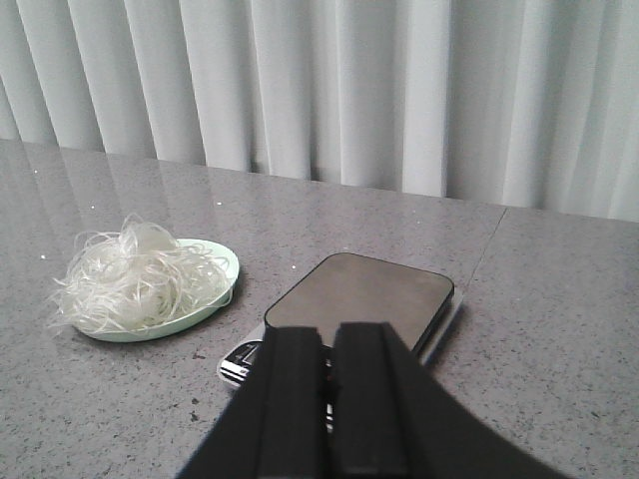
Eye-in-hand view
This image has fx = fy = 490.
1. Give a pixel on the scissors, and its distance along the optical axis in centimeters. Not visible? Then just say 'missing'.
missing
2. which is deeper the surface at <354, 66> or the surface at <475, 400>
surface at <354, 66>
3. what is distance of the surface at <137, 368> to the camera
In centimeters, please. Just the number.
41.2
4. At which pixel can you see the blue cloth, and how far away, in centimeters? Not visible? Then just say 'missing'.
missing
